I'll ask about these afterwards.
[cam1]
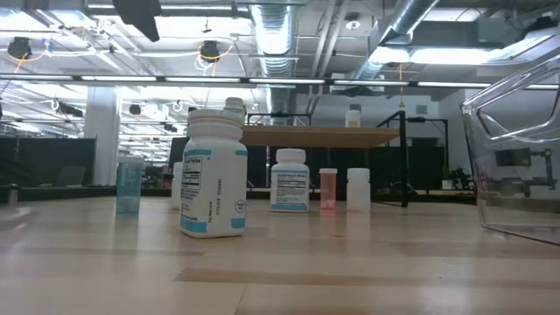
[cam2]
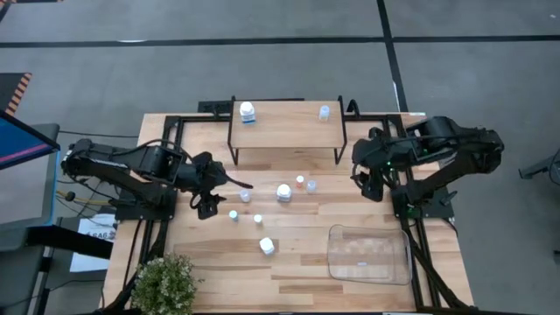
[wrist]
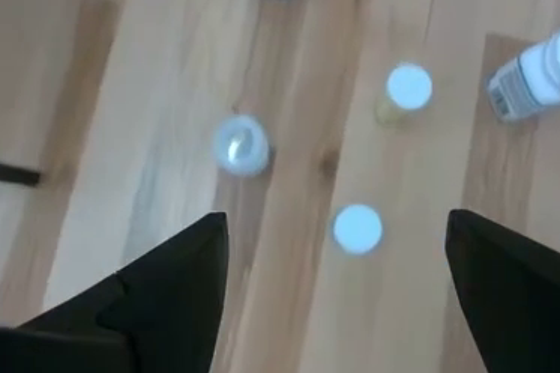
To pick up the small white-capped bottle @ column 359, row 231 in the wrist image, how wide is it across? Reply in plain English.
For the small white-capped bottle @ column 359, row 231 in the wrist image, the width is 2.8 cm.
